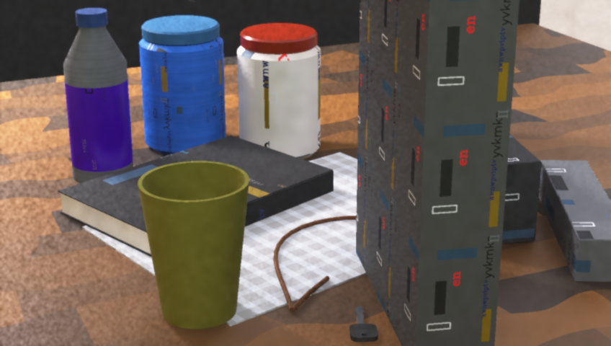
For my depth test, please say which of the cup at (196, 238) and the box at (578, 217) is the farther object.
the box
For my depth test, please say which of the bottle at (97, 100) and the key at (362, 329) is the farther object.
the bottle
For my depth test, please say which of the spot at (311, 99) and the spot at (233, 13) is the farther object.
the spot at (233, 13)
